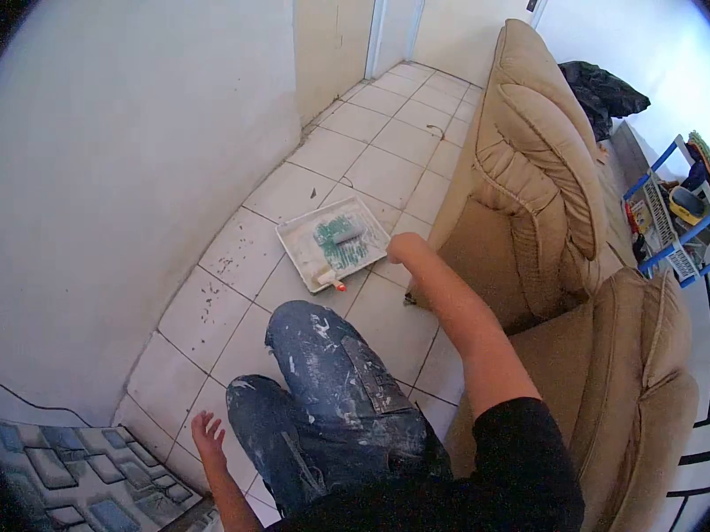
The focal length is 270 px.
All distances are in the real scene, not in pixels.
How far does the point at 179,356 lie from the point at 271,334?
1.800 feet

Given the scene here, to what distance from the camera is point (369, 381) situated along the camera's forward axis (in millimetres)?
441

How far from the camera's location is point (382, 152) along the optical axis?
124.8 centimetres

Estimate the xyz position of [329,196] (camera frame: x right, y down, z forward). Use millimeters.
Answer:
(-104, -286, 1100)

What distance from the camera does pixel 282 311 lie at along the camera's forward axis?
19.84 inches

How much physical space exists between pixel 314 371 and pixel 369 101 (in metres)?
1.583

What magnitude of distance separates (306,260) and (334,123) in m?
0.852

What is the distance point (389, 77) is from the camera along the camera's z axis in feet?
5.438

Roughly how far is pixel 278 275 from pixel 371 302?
0.338 metres

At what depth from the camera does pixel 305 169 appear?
116.5 centimetres

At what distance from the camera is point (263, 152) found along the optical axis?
1.007m

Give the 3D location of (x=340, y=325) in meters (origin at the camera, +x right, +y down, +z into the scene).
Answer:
(-0.028, 0.114, 0.515)

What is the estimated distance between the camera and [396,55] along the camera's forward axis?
167.2cm

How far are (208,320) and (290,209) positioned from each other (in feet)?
1.756

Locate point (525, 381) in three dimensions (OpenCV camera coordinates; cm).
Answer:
(20.0, 13.7, 25.4)

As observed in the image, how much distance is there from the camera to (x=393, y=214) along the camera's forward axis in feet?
3.503

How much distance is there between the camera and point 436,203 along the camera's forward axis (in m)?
1.134
